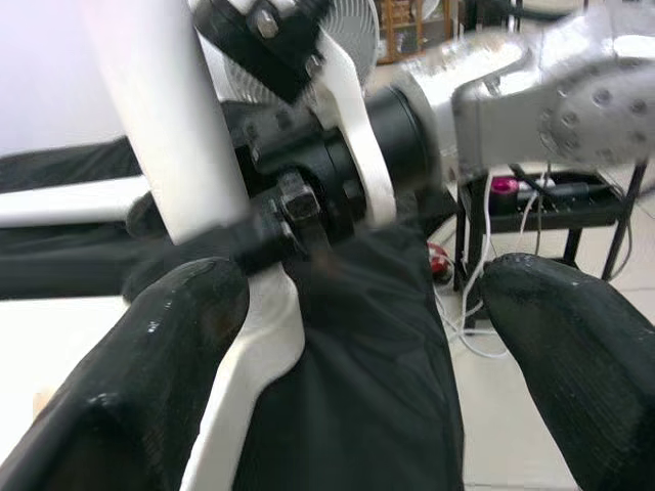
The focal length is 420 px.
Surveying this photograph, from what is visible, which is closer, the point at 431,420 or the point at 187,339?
the point at 187,339

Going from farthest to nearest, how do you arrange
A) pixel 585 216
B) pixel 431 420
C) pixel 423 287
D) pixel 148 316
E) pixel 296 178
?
pixel 585 216 > pixel 423 287 > pixel 431 420 > pixel 296 178 > pixel 148 316

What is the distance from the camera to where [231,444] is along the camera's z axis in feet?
0.61

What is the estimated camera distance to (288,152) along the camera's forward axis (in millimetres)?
151

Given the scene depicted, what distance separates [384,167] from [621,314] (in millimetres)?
103

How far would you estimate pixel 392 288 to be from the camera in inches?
11.10

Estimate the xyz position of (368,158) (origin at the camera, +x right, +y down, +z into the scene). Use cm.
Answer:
(1.4, -3.3, 15.1)

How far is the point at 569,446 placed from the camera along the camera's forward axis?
0.07m

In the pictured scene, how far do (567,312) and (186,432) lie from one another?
0.222ft

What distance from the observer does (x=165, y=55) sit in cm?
14.8

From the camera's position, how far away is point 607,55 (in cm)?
14.8

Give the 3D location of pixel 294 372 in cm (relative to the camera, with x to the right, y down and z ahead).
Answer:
(-2.0, 7.0, 23.4)

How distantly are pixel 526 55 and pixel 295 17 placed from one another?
9.1 cm

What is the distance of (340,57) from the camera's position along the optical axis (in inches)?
5.52

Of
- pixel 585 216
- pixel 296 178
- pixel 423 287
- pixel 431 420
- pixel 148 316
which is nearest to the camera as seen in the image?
pixel 148 316

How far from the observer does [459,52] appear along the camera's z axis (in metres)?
0.16

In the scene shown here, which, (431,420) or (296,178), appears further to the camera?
(431,420)

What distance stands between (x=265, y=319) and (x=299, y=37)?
133 mm

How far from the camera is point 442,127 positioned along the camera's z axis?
16.1 centimetres

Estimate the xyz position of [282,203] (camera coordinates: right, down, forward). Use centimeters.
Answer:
(-1.7, -1.6, 14.6)

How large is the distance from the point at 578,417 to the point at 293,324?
0.17m

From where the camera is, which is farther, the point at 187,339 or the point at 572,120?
the point at 572,120

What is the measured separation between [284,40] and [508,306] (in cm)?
10.4
